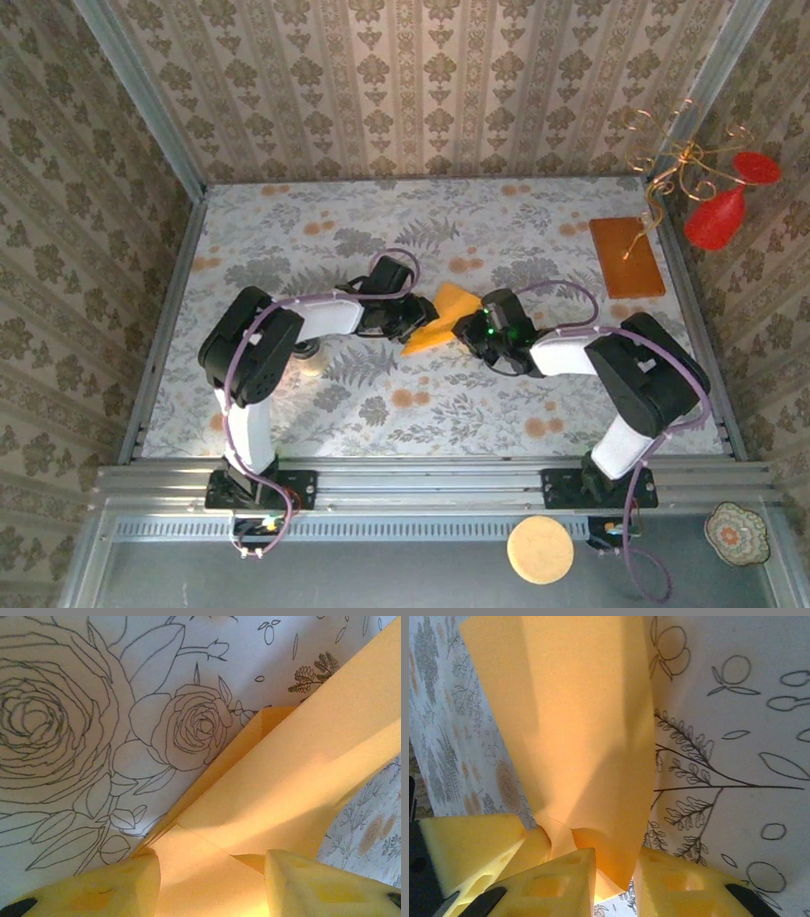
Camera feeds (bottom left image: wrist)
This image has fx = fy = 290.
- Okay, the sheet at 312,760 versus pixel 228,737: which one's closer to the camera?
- Pixel 228,737.
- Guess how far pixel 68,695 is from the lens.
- 6.1 cm.
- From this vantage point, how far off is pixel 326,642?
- 10.8 cm.
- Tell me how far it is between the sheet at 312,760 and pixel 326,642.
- 4.6 cm.
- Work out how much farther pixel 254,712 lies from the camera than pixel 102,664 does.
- 3.5 cm.
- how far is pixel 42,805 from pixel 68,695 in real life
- 2.6 cm.
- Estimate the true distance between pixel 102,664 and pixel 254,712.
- 5.3 cm.
